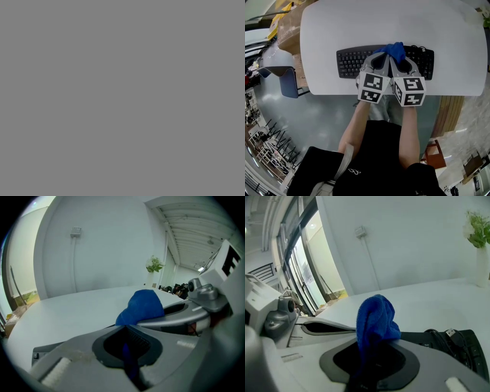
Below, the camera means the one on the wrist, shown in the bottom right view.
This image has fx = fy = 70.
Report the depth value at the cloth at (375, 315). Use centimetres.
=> About 7.6cm
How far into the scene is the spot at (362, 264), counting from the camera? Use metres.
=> About 0.630m
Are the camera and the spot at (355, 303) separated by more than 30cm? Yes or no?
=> Yes
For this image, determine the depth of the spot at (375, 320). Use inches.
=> About 2.9in
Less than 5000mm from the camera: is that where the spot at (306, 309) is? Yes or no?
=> Yes
